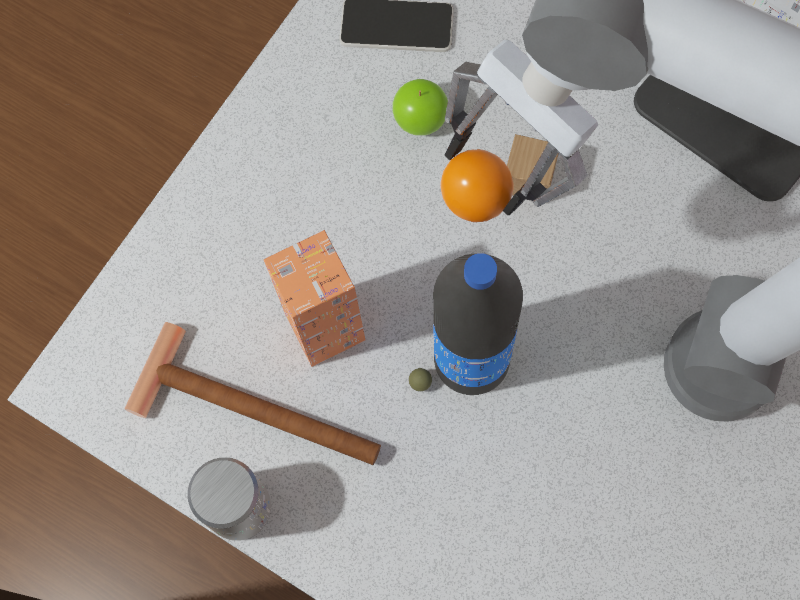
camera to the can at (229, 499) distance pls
1.27 metres
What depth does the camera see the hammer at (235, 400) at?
1.39 metres
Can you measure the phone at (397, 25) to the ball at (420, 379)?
0.47 metres
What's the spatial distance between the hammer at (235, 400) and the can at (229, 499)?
0.15 metres
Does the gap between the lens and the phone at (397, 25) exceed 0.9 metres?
yes
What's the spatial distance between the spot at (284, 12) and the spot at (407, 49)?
1.11 metres
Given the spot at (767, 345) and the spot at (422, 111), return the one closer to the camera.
the spot at (767, 345)
